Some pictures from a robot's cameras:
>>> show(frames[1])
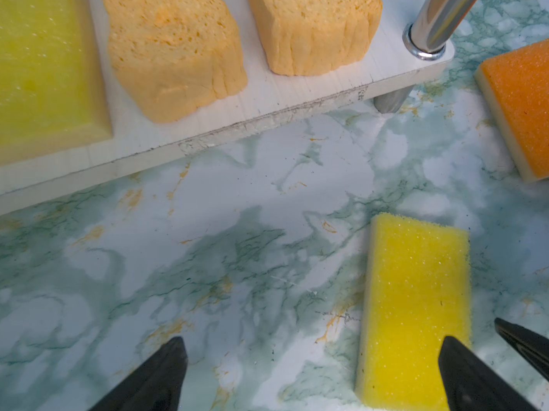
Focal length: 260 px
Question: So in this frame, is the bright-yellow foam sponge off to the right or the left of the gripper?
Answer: right

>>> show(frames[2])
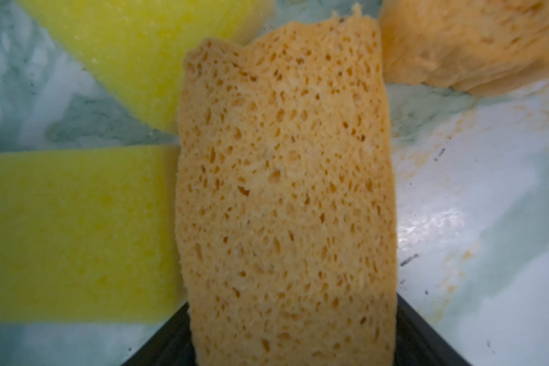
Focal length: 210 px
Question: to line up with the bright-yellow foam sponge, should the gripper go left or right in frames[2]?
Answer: left

